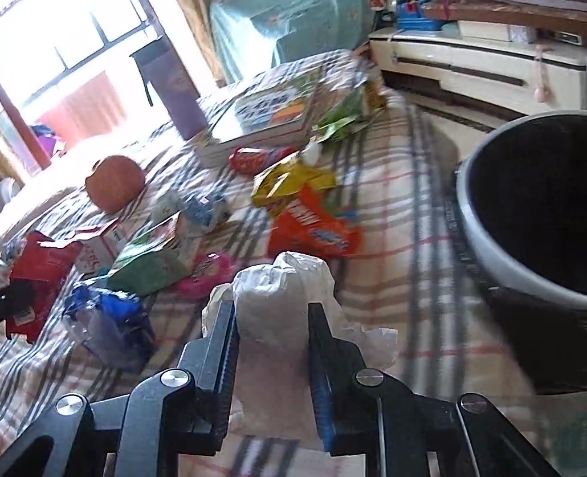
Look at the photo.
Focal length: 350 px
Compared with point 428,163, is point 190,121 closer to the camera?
No.

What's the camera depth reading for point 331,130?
~34.2 centimeters.

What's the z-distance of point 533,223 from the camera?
~26.9 centimeters.

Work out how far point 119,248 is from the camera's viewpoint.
~34.1 centimeters.

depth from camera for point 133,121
~348.4 centimeters.

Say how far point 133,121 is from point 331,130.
~382.2 centimeters.

